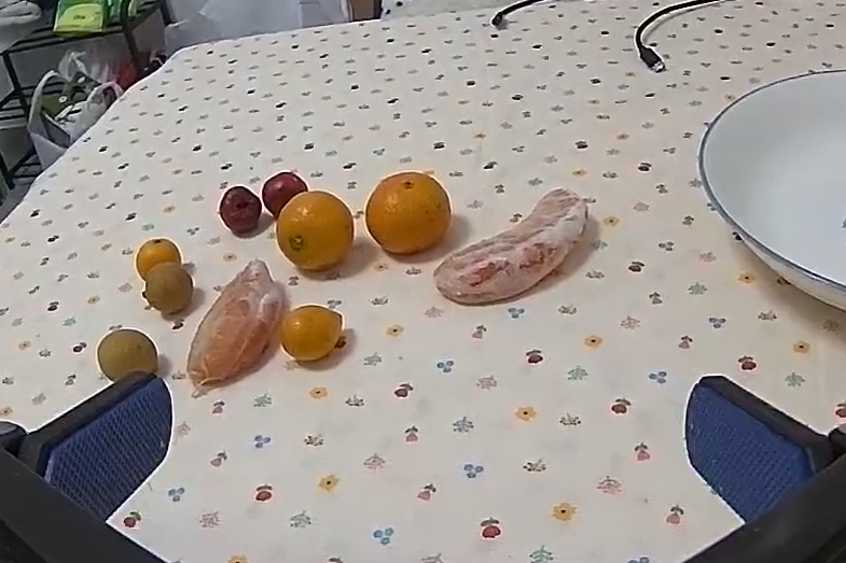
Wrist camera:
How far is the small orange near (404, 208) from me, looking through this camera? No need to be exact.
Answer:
It's 39 cm away.
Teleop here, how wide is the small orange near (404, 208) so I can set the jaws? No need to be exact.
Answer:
Probably around 4 cm.
